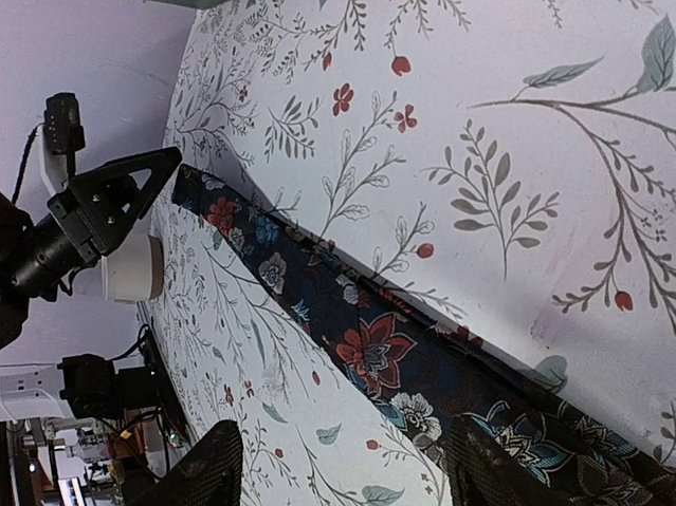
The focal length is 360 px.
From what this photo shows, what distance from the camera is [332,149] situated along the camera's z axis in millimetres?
178

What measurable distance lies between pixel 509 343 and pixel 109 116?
0.592 metres

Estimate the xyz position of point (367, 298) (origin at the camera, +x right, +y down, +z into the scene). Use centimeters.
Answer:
(1.2, 1.9, 14.7)

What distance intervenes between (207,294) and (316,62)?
0.720ft

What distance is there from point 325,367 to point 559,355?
0.394 ft

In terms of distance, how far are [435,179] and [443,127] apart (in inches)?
0.81

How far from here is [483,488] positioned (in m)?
0.065

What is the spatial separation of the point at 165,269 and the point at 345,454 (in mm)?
362

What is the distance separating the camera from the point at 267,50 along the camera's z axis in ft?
0.774

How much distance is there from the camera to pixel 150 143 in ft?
1.704

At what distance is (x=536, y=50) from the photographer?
0.096 m

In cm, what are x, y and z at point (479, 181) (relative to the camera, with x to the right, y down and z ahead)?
(4.9, -2.5, 11.8)

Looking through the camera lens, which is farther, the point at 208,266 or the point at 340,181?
the point at 208,266

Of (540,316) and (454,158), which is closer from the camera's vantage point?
(540,316)

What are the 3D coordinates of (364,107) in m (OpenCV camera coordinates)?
(0.012, -0.069, 0.160)

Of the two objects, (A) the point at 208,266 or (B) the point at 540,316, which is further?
(A) the point at 208,266

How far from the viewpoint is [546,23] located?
9.2cm

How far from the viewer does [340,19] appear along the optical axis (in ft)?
0.568

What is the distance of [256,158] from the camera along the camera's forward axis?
0.787 ft

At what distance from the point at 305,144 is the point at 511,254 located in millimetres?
130

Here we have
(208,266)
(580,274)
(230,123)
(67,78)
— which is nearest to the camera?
(580,274)

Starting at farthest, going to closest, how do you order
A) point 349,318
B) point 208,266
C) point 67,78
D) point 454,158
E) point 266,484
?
point 67,78
point 208,266
point 266,484
point 349,318
point 454,158

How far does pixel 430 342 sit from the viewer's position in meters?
0.124
